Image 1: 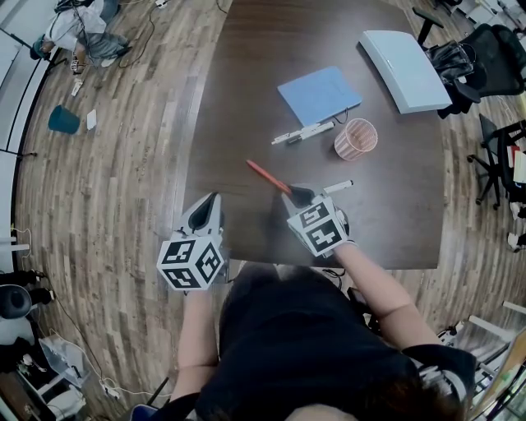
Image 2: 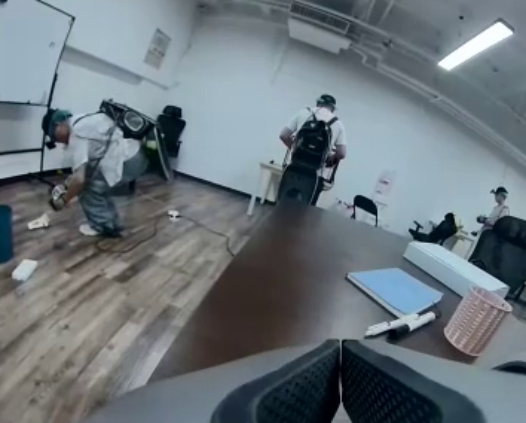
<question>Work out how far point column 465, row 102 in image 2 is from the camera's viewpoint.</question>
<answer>Around 2.68 m.</answer>
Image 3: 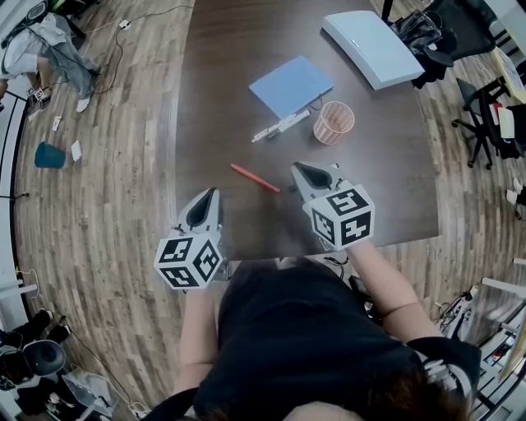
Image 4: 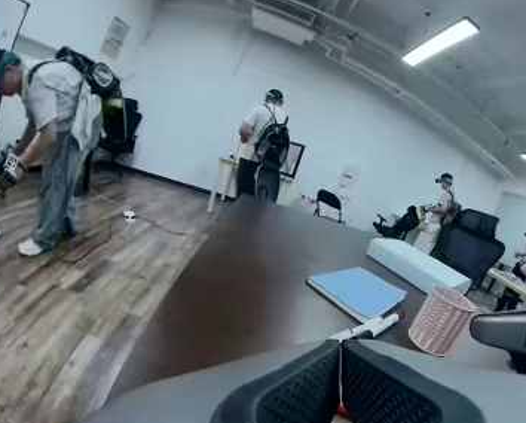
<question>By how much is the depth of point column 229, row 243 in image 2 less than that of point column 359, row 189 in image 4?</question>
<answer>1.50 m.</answer>
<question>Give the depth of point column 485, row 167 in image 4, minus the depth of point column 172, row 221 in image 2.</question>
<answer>1.05 m.</answer>
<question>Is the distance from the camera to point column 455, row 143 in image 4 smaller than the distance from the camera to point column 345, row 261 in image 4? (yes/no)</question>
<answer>No.</answer>
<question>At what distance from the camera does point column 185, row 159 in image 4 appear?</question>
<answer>Around 3.85 m.</answer>
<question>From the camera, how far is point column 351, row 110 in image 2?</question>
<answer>Around 3.45 m.</answer>
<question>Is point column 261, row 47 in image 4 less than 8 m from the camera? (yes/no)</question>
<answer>Yes.</answer>
